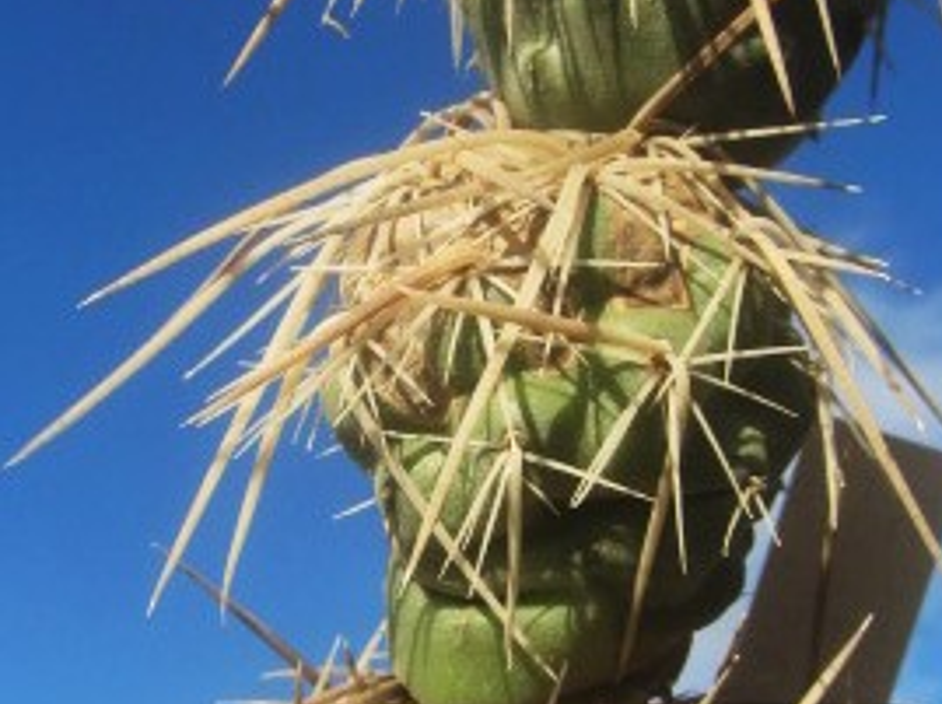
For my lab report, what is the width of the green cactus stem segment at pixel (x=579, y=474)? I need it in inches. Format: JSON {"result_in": 1.6}
